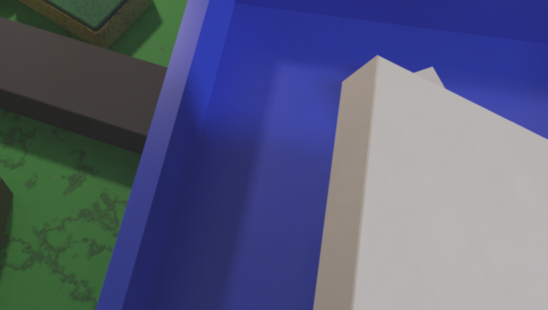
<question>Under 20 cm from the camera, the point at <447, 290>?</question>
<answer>nope</answer>
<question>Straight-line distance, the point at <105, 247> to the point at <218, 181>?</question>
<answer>8.5 cm</answer>
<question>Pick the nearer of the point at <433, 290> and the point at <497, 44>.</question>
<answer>the point at <433, 290></answer>
